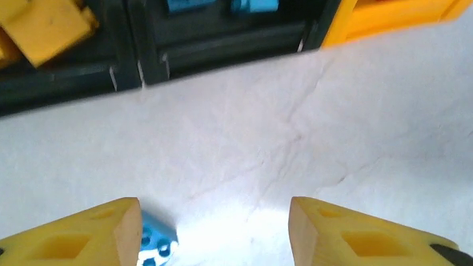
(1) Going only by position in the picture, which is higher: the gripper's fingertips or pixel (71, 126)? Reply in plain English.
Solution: Pixel (71, 126) is higher in the picture.
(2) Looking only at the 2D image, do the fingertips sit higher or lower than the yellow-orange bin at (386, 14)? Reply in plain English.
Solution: The fingertips are lower in the 2D image.
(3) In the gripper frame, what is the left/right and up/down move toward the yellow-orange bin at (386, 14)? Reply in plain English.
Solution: To line the gripper up with the yellow-orange bin at (386, 14), it should move 11.9 cm right and 2.8 cm up.
